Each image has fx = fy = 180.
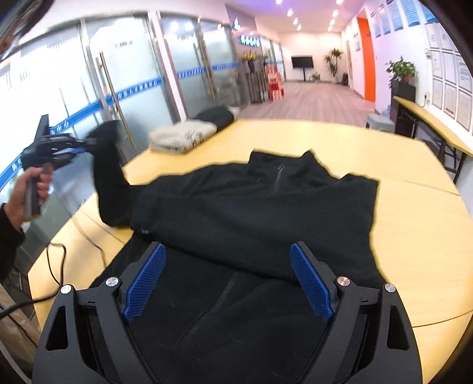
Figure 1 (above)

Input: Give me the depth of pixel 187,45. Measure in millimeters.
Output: Roughly 2420 millimeters
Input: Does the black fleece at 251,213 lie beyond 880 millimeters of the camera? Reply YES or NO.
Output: NO
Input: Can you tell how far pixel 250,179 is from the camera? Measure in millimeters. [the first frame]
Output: Roughly 450 millimeters
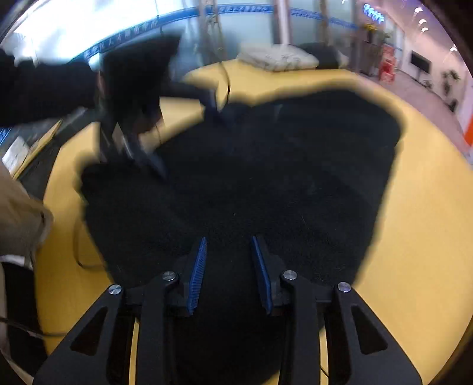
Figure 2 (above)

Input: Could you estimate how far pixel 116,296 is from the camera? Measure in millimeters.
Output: Roughly 61 millimeters
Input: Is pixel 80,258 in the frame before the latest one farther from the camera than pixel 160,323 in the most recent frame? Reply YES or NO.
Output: YES
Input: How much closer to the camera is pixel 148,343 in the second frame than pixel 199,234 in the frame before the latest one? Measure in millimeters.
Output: 306 millimeters
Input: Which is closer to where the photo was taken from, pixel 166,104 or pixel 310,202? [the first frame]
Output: Pixel 310,202
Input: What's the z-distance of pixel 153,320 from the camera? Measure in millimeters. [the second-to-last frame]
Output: Roughly 222 millimeters
